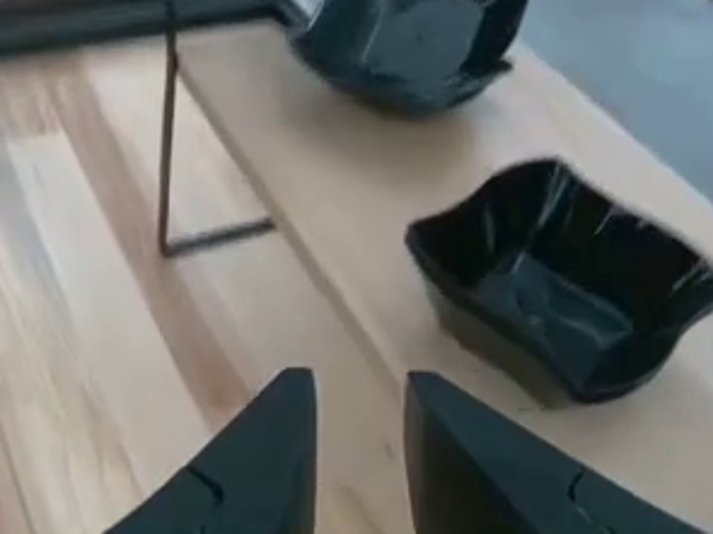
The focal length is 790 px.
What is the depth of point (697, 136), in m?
2.04
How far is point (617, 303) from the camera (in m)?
0.30
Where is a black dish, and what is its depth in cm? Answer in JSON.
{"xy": [571, 291], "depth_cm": 30.9}
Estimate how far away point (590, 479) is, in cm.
7.4
